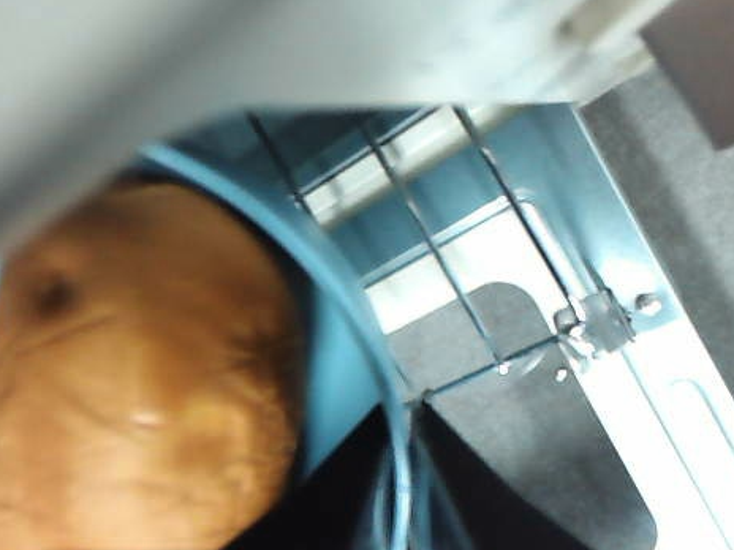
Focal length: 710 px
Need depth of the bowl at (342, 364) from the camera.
144 millimetres

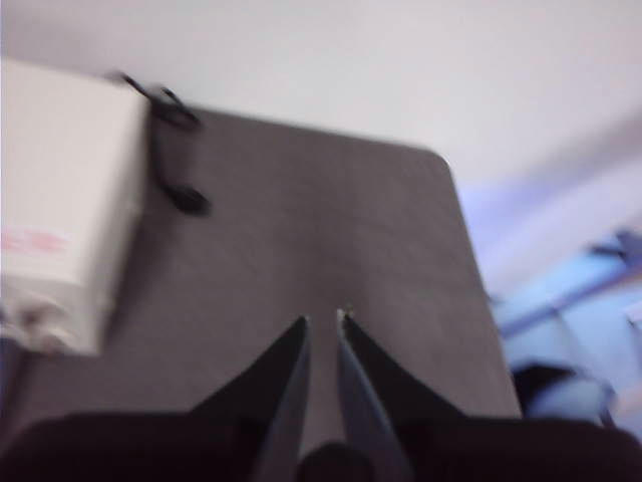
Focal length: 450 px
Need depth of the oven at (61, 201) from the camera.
335 millimetres

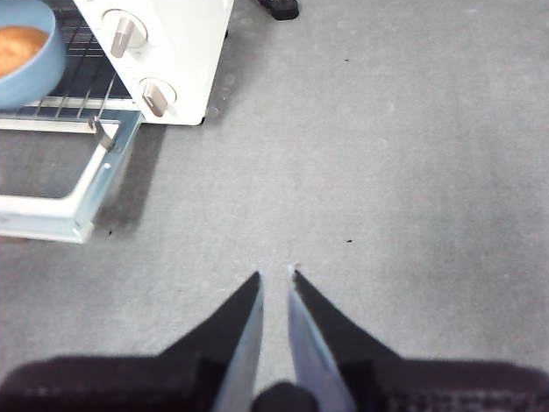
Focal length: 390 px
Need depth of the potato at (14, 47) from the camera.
380 millimetres

